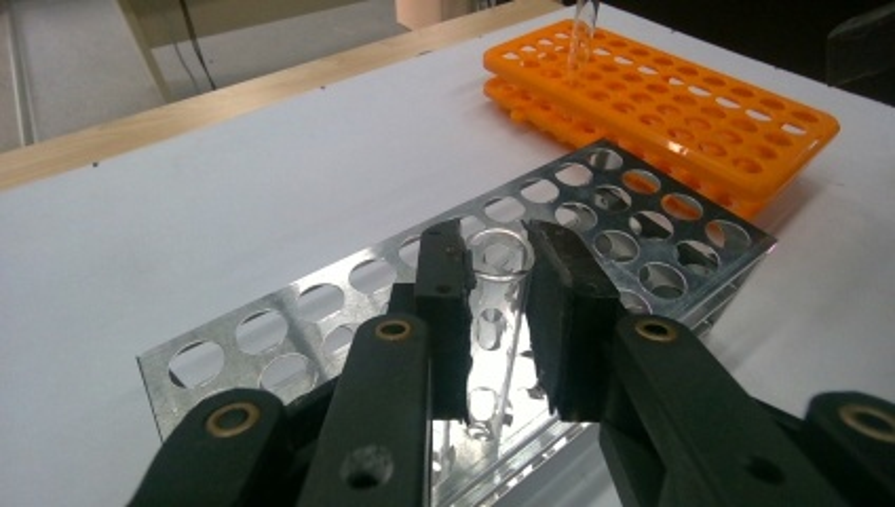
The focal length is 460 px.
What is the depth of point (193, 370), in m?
0.159
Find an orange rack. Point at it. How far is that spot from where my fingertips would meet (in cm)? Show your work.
Where the fingertips would meet: pixel (488, 261), depth ≈ 11.2 cm
Orange rack: pixel (678, 100), depth ≈ 34.1 cm
Forward = object depth − fingertip depth = 34.1 − 11.2 = 22.9 cm
Right of the fingertips ≈ 16.3 cm
Down from the fingertips ≈ -11.6 cm
Distance = √(forward² + right² + down²) = √(22.9² + 16.3² + (-11.6)²) = 30.4 cm
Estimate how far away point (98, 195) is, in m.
0.332
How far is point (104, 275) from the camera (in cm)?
28.1
